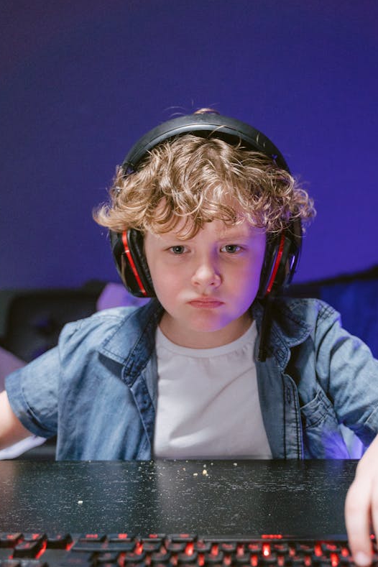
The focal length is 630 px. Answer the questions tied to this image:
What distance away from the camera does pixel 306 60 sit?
239 centimetres

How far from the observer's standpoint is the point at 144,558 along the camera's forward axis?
19.5 inches

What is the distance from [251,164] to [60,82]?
173cm

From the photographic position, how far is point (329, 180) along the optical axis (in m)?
2.44

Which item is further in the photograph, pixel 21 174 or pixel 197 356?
pixel 21 174

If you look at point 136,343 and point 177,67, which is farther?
point 177,67

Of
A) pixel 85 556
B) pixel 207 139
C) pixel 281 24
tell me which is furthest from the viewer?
pixel 281 24

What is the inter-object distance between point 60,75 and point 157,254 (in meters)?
1.75

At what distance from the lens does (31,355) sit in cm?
243

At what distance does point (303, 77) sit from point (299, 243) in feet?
5.30

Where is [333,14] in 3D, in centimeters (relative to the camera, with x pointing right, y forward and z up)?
(55, 235, 102)

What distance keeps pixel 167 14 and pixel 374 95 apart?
0.85 metres

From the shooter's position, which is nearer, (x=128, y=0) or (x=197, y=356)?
(x=197, y=356)

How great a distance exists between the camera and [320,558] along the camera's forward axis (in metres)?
0.49

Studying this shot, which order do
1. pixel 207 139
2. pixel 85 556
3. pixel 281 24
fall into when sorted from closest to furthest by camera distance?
1. pixel 85 556
2. pixel 207 139
3. pixel 281 24

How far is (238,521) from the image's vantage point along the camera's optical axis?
65cm

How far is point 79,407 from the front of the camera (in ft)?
3.55

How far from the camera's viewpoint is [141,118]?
246 cm

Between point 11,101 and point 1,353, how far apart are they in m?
0.97

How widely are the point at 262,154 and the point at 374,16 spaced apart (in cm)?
172

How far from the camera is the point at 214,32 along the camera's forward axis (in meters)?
2.40

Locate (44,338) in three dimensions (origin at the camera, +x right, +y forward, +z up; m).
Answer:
(-0.56, 2.45, -0.21)

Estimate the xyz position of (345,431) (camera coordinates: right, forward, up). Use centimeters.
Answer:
(31, 125, -30)
